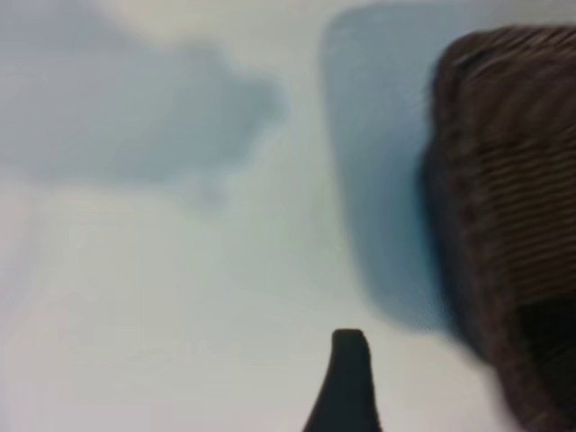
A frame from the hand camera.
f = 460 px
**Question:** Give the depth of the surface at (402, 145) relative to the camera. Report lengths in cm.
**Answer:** About 33.0 centimetres

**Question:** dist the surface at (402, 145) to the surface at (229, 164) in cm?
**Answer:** About 12.5 centimetres

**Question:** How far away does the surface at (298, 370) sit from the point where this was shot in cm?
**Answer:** About 28.8 centimetres

